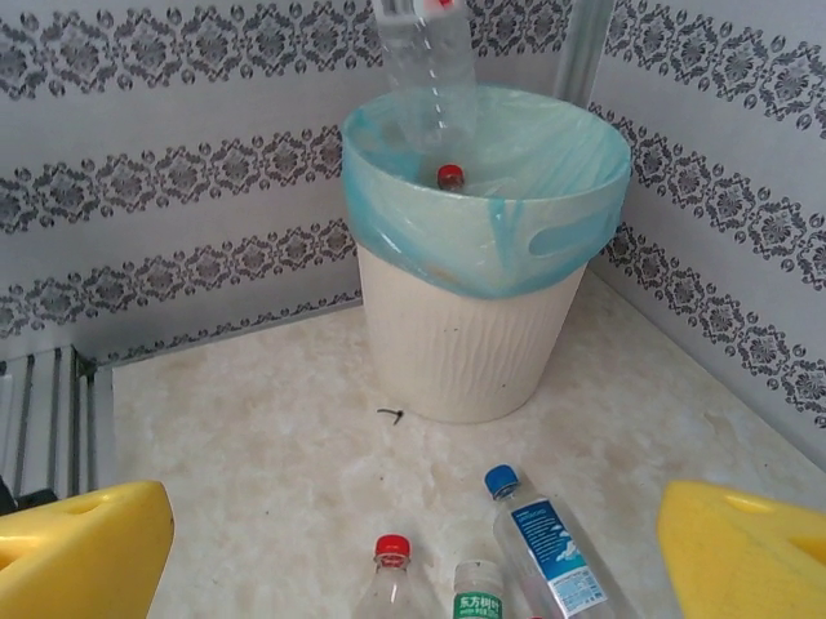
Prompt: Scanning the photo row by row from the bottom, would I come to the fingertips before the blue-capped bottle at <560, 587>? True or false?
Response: False.

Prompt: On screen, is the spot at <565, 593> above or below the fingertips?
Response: Below.

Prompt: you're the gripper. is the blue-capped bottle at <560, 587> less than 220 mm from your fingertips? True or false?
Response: False.

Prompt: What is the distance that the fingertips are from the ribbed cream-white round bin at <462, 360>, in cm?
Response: 42.1 cm.

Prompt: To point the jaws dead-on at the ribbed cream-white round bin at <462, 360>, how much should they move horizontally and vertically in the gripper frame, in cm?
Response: Right: 5.1 cm, down: 19.1 cm.

